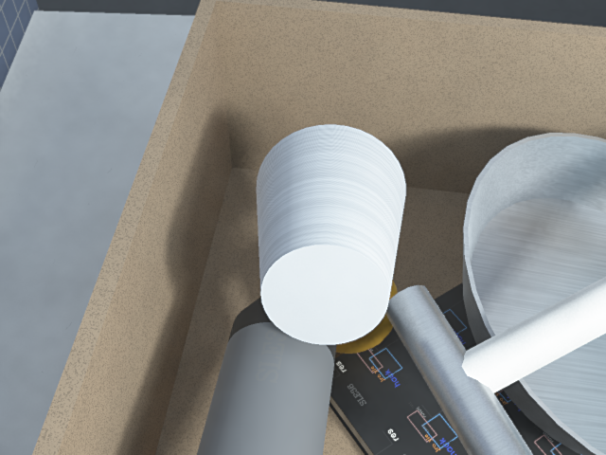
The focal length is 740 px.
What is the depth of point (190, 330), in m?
0.54
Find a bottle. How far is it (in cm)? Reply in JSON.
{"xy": [269, 391], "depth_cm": 36.7}
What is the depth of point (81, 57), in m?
0.73
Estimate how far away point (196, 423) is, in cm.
49.6
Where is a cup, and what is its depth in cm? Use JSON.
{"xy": [328, 232], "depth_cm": 35.7}
